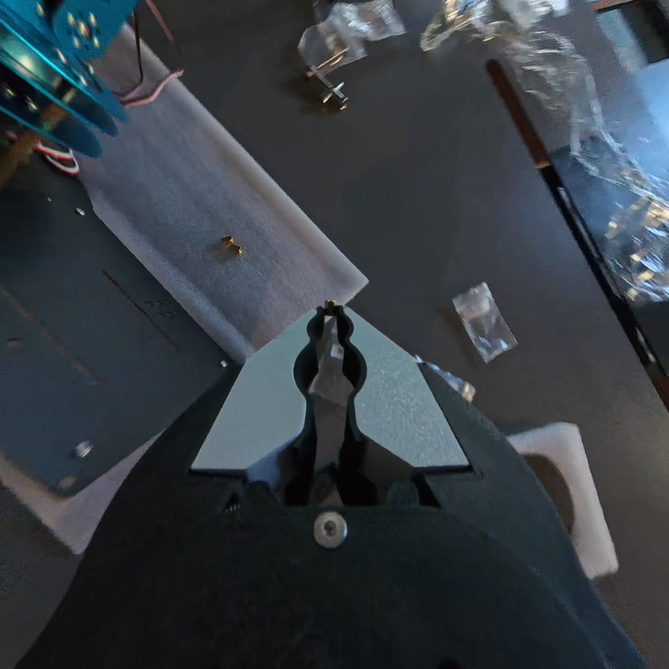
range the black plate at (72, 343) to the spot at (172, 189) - 155 millimetres.
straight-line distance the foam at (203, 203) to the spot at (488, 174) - 268 millimetres.
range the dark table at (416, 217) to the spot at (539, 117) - 187 millimetres.
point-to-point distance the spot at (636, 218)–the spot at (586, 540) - 315 millimetres.
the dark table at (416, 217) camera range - 259 millimetres.
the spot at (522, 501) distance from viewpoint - 58 millimetres.
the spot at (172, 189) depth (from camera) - 224 millimetres.
